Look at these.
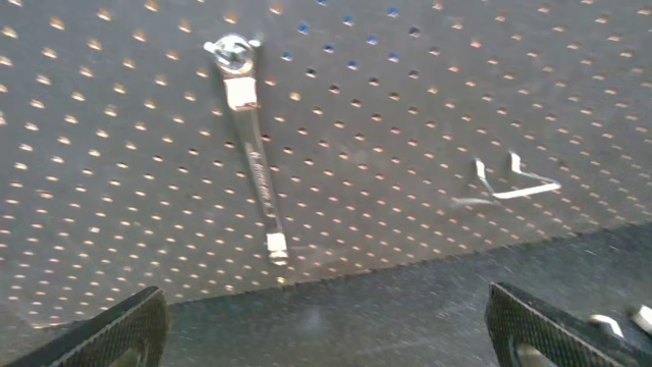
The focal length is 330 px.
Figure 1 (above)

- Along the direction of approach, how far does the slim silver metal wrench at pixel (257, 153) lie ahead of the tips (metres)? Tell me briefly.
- Roughly 0.149 m ahead of the tips.
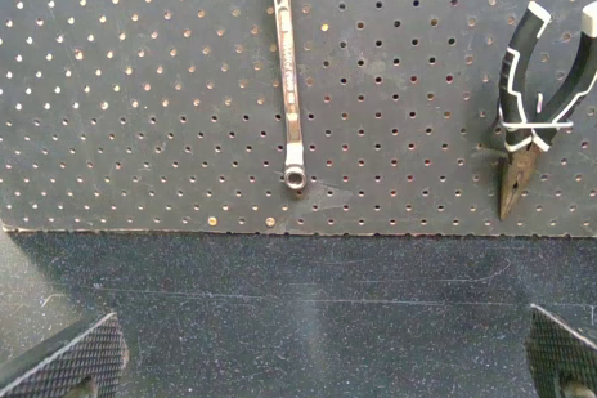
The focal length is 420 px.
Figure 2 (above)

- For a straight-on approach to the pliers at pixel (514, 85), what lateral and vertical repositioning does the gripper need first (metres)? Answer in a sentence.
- The offset is 0.119 m to the right and 0.008 m up.
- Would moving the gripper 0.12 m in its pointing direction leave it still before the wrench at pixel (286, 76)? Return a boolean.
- True
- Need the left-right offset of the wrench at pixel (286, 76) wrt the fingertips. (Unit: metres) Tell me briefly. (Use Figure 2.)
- Just about 0.036 m to the left.
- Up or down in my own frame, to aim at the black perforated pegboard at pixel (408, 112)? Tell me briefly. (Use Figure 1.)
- Up, in the camera frame.
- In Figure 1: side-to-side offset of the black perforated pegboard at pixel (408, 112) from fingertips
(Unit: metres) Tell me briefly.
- 0.051 m to the right or so.
